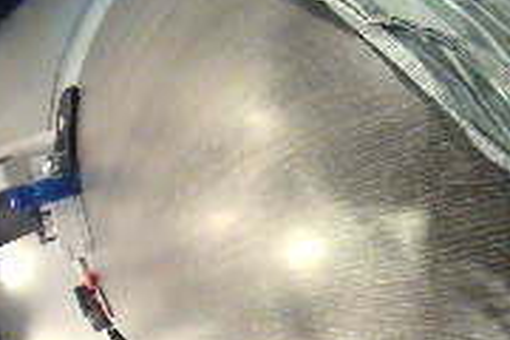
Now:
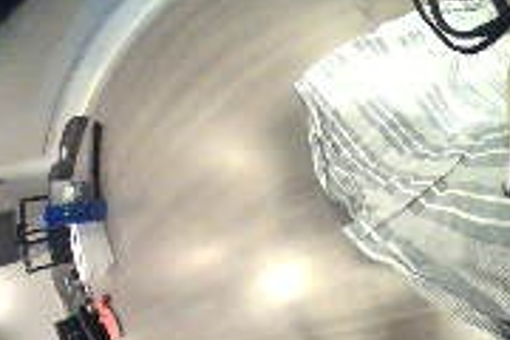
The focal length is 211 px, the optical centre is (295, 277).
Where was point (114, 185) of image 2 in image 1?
[90, 159]
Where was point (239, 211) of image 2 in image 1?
[164, 183]
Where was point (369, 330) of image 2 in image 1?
out of view
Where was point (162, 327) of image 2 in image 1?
[134, 322]
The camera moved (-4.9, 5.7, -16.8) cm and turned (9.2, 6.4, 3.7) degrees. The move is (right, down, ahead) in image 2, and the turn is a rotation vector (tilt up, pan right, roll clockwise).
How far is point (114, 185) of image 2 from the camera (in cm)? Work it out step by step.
Same point in image 1: (90, 159)
Lens distortion: too large to triangulate
Estimated depth: about 49.0 cm
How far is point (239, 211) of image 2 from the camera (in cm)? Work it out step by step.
Same point in image 1: (164, 183)
Lens distortion: too large to triangulate
Estimated depth: about 32.6 cm
